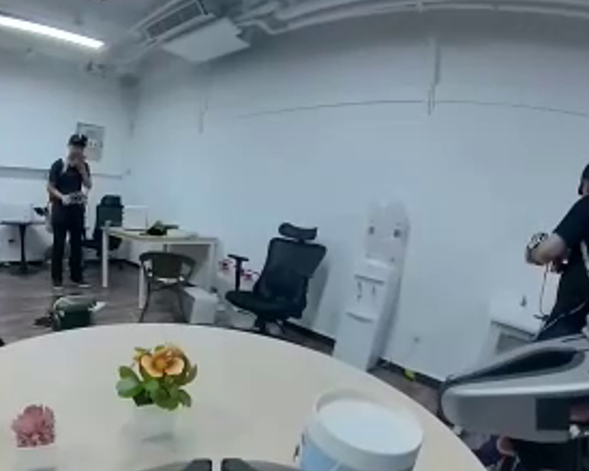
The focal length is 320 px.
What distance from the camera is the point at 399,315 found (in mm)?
2517

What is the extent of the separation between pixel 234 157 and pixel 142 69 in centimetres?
262.4

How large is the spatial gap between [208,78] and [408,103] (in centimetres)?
249.2

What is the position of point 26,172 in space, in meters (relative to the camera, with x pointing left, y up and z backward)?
(3.496, 1.040, -3.471)

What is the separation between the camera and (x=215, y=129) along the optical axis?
3772 mm

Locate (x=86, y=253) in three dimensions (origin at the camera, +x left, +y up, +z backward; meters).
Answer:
(2.969, -0.165, -4.059)

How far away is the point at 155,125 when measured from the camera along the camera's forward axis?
4.452 meters

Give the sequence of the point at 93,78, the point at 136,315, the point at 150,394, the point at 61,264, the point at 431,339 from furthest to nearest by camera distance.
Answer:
the point at 93,78, the point at 61,264, the point at 136,315, the point at 431,339, the point at 150,394

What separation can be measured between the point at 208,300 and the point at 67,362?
2313 millimetres

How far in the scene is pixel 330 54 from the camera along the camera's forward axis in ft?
10.077

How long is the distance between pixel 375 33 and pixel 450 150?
1291 mm

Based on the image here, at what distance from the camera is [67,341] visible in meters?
0.590

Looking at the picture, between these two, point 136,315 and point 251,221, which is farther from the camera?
point 251,221

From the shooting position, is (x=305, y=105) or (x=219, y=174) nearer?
(x=305, y=105)

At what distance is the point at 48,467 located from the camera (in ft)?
0.819

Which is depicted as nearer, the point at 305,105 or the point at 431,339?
the point at 431,339

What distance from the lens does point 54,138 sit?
378.4 centimetres

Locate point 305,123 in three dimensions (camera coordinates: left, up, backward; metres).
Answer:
(-0.121, 1.070, -3.148)

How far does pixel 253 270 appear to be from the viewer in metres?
3.100

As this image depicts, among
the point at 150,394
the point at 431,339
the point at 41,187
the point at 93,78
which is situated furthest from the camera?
the point at 93,78

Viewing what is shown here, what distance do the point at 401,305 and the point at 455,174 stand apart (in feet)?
3.454

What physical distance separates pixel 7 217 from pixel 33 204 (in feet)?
1.348

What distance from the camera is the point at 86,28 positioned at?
3176 millimetres
